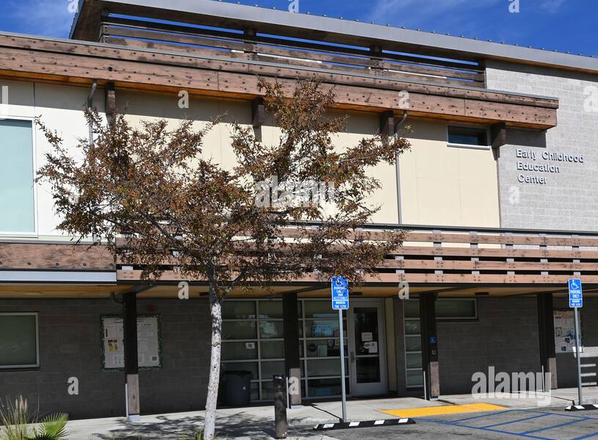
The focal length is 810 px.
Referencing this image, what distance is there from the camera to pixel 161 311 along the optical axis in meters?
19.1

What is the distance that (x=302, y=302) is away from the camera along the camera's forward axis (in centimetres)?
2129

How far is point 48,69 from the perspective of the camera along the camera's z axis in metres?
17.4

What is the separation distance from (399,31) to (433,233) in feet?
22.5

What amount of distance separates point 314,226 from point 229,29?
285 inches

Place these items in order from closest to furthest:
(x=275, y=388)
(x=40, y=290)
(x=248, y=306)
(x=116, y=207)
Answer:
(x=116, y=207), (x=275, y=388), (x=40, y=290), (x=248, y=306)

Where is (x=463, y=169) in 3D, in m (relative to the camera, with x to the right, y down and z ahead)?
(4.58, -1.41, 22.53)

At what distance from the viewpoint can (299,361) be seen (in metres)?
19.2

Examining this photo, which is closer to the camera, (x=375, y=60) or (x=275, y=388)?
(x=275, y=388)

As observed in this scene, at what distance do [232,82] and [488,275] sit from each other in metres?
7.65

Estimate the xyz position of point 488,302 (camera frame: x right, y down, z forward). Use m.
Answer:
(5.35, 2.33, 22.89)

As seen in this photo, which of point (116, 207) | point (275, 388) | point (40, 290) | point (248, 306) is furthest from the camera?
point (248, 306)

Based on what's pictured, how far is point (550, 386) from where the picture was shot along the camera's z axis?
850 inches

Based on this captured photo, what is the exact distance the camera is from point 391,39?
74.3 feet

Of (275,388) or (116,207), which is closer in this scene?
(116,207)

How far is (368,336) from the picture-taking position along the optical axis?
71.4ft

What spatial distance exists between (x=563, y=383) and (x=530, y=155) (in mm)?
6645

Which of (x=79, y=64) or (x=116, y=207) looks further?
(x=79, y=64)

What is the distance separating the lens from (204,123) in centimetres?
1938

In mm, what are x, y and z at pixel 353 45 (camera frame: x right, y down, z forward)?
(1532, -4897, 22742)

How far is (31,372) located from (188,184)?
28.2ft

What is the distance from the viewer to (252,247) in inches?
471

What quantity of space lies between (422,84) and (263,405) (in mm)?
9406
